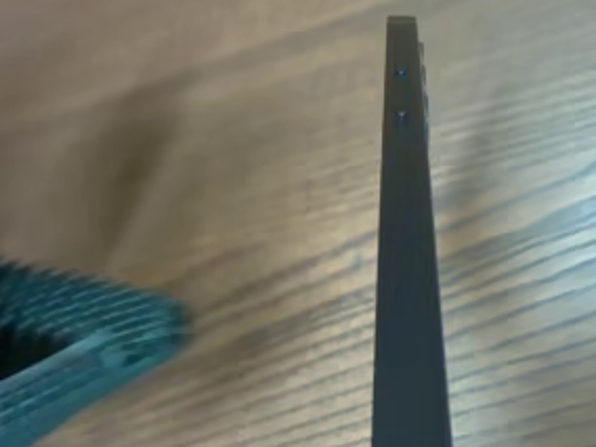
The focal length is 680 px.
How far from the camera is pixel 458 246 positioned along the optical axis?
0.274 metres

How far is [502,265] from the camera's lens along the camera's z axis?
0.265m

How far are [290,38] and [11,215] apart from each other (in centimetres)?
16.8

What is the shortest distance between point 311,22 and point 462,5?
70 millimetres

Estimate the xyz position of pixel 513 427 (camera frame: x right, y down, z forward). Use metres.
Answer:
(0.084, 0.080, 0.252)

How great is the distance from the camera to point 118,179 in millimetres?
352

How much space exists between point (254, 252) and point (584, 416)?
6.20 inches

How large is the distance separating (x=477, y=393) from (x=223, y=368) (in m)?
0.114

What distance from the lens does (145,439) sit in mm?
321

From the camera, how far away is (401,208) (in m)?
0.105

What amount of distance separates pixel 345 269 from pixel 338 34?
0.350ft

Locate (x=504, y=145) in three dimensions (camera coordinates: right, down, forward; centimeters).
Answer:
(8.5, -3.2, 27.3)

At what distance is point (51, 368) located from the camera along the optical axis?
196 mm

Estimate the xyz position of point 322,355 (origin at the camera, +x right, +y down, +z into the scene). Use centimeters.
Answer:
(1.1, 5.6, 29.2)

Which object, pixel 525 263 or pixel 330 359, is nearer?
pixel 525 263

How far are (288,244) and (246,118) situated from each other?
0.064 m

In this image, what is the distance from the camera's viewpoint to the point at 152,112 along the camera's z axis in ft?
1.150

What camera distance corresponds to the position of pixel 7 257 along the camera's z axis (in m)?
0.372

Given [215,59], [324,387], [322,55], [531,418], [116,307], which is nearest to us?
[116,307]

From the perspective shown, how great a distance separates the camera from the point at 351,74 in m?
0.309

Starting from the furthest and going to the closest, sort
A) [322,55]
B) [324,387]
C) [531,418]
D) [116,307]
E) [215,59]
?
[215,59] > [322,55] > [324,387] > [531,418] > [116,307]

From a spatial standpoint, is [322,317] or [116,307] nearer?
[116,307]

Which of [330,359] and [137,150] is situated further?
[137,150]
